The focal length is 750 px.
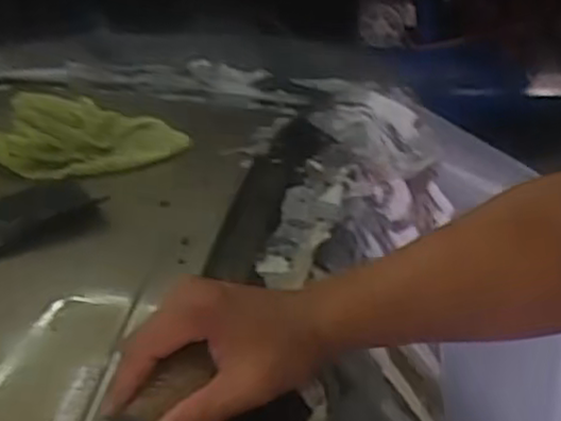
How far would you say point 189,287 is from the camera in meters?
0.450

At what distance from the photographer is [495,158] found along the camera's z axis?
143.4 cm

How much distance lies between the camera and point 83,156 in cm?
73.1

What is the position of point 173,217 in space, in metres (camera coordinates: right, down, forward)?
(-0.087, 0.008, 0.676)

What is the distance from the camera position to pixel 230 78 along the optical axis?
3.787ft

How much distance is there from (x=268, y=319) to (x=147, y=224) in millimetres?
241

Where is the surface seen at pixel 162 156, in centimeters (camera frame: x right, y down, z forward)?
(-10.8, -4.9, 75.9)

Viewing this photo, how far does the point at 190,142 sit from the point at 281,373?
0.396m

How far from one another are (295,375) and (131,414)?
0.307 feet

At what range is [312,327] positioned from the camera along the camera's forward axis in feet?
1.471

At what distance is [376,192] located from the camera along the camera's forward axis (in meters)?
0.752

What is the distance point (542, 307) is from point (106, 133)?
45.7cm

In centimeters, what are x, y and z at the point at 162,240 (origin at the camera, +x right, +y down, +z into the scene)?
(-9.4, 2.7, 65.5)

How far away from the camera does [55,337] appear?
0.527 meters

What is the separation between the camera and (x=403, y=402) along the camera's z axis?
24.52 inches

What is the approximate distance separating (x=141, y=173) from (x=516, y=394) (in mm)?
602

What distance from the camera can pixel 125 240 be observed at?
0.644 m
